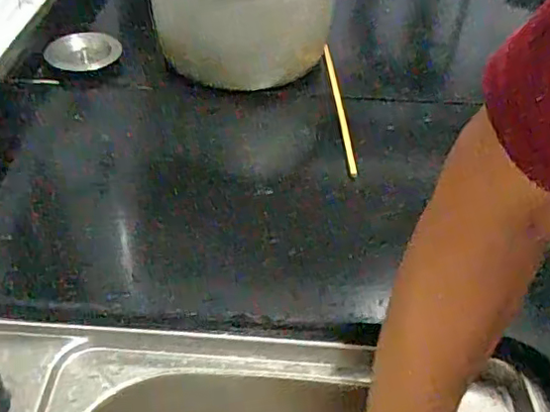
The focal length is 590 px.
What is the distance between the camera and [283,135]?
0.690m

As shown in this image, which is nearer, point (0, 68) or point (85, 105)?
point (0, 68)

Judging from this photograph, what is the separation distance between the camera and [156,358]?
1.454 ft

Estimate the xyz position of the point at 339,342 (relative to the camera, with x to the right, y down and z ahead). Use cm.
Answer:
(4.8, 10.1, 44.0)

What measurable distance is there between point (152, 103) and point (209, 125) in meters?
0.068

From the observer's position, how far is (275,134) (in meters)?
0.686

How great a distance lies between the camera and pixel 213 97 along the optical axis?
641 millimetres

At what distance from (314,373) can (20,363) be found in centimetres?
21.7

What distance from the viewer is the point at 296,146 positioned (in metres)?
0.703

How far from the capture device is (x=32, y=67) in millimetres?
612

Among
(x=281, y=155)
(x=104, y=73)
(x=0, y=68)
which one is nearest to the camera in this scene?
(x=0, y=68)

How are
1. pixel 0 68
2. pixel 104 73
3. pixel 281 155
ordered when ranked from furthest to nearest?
pixel 281 155 > pixel 104 73 > pixel 0 68

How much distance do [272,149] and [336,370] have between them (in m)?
0.325

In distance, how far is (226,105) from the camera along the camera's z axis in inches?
25.41

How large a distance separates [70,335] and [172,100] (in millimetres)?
298

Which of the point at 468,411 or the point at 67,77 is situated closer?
the point at 468,411

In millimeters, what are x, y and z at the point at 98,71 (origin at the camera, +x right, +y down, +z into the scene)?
(-193, -147, 632)

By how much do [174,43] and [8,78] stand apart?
17.6 cm

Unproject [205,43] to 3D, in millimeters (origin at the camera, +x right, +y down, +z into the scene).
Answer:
(-71, -167, 596)

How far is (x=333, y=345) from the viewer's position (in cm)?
44.0

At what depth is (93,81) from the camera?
2.078 ft

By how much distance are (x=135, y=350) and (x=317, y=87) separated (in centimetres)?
36.5
